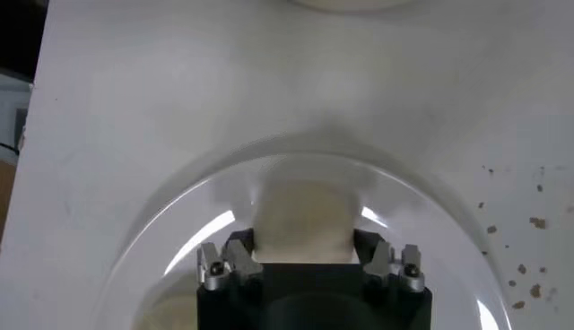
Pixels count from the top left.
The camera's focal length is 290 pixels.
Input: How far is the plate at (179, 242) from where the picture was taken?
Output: 22.7 cm or so.
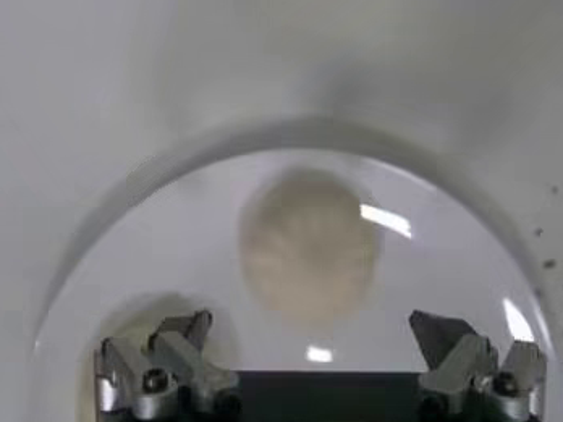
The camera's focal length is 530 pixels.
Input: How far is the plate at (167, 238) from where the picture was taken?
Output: 31.0 cm or so.
